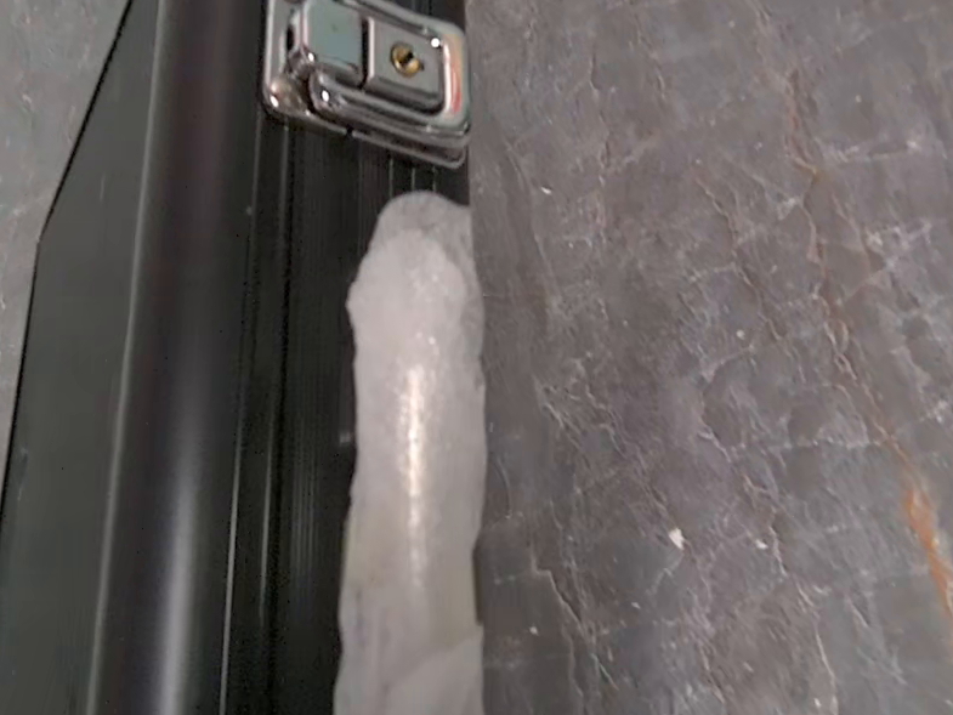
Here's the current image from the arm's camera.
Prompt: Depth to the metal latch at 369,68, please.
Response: 120 mm

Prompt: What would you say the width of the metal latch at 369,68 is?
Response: 22 mm

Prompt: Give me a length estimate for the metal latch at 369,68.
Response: 32 mm

